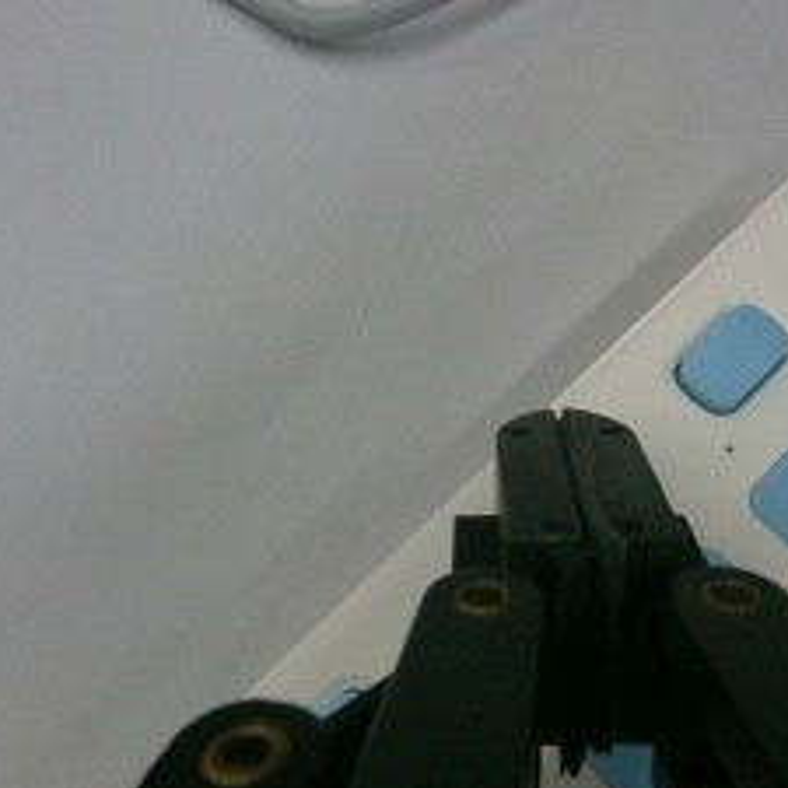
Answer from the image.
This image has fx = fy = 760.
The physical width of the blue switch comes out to 0.013 m.
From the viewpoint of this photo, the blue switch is 0.121 m away.
